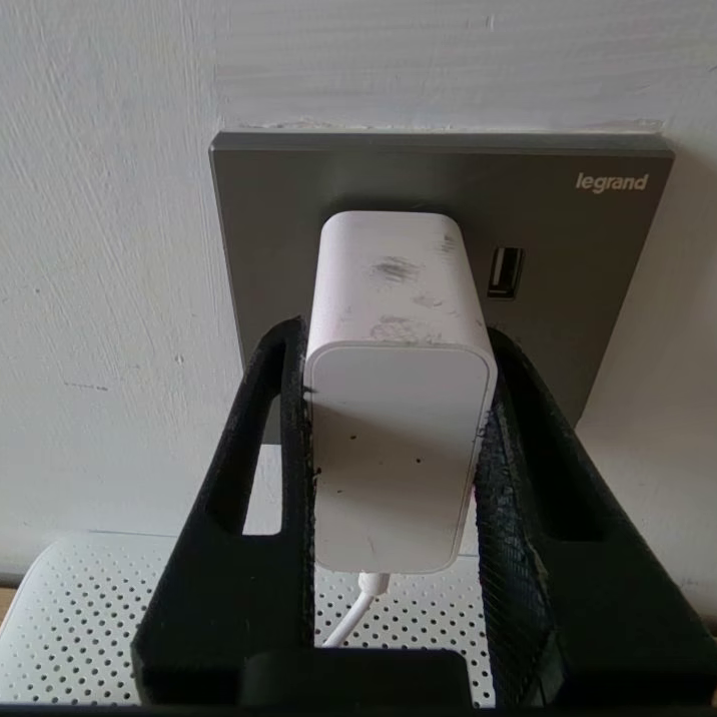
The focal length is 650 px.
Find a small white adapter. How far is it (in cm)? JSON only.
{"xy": [398, 372], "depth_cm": 10.3}
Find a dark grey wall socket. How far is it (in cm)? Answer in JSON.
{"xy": [550, 196], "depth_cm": 12.7}
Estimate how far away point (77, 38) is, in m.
0.124
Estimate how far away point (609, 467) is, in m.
0.193
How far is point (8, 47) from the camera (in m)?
0.127
